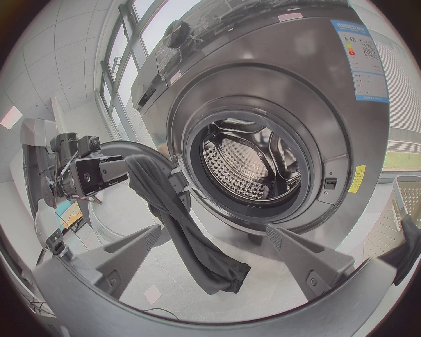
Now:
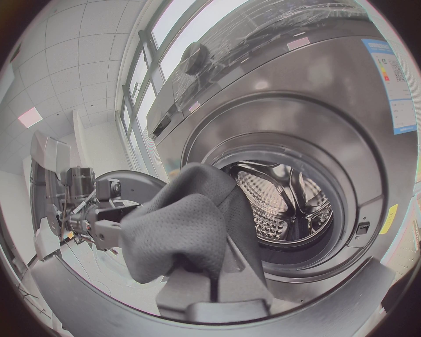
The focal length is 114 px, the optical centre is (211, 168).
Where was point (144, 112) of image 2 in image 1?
[126, 87]
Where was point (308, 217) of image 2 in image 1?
[287, 182]
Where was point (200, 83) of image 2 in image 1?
[182, 54]
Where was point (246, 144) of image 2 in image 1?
[224, 106]
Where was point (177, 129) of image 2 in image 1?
[162, 96]
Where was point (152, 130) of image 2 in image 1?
[137, 101]
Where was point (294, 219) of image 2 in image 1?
[274, 184]
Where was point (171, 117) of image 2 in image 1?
[155, 87]
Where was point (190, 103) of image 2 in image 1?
[173, 72]
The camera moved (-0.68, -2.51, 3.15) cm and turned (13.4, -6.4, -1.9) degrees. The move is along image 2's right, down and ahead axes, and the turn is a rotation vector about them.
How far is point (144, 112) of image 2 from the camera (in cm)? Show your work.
Match in image 1: (126, 87)
Lens distortion: too large to triangulate
Estimated depth ≈ 188.5 cm
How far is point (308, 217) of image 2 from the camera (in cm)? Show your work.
Match in image 1: (287, 182)
Lens distortion: too large to triangulate
Estimated depth ≈ 37.1 cm
